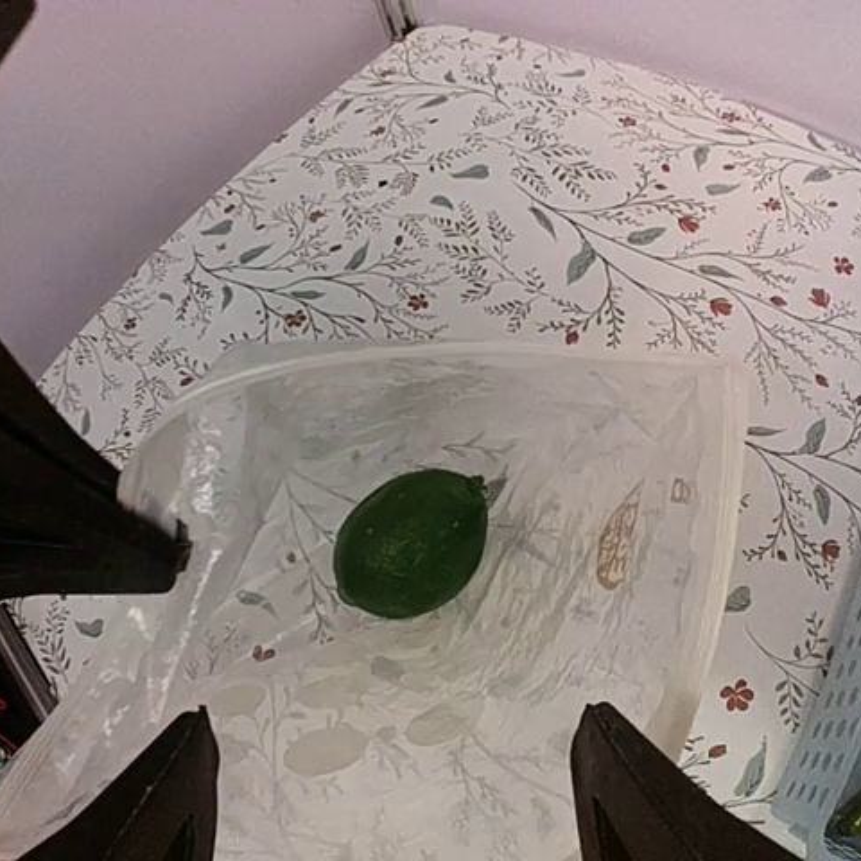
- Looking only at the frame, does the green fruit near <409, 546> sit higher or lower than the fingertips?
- Higher.
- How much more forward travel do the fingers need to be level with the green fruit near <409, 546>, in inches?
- 6.7in.
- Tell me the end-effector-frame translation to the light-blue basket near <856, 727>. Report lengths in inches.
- Right by 6.9in, down by 3.3in and forward by 1.4in.
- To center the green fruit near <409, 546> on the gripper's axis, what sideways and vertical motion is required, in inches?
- Right by 0.4in and down by 3.3in.
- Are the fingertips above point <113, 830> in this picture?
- Yes.
